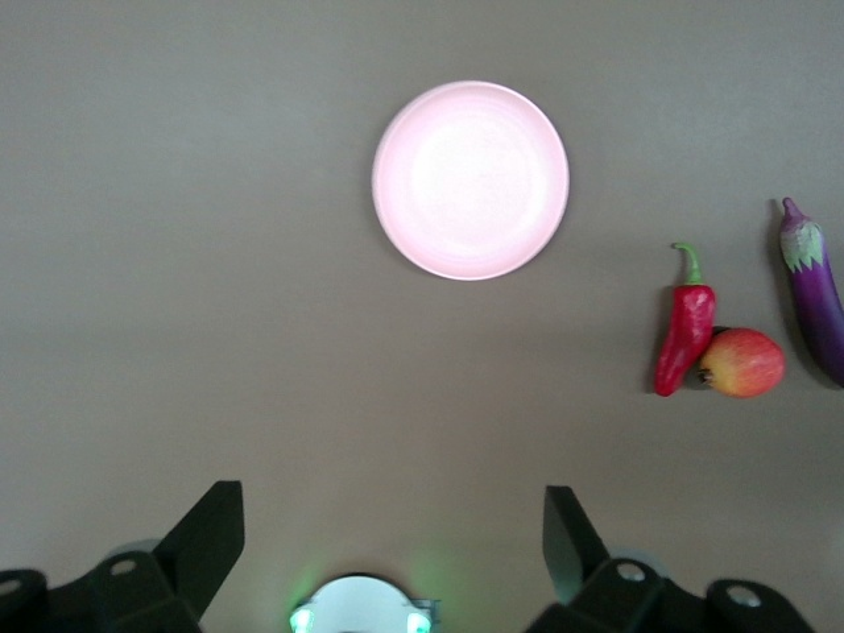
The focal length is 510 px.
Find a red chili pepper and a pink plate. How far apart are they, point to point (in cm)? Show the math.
Red chili pepper: pixel (693, 315), depth ≈ 54.9 cm
Pink plate: pixel (470, 172), depth ≈ 53.8 cm
Offset across the image ≈ 28.5 cm
Depth offset = 54.9 − 53.8 = 1.1 cm
Straight-line distance = √(offset across the image² + depth offset²) = √(28.5² + 1.1²) = 28.5 cm
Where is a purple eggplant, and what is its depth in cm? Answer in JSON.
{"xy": [819, 310], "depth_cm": 54.7}
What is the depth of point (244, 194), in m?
0.559
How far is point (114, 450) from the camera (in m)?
0.653
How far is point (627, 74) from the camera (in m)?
0.516
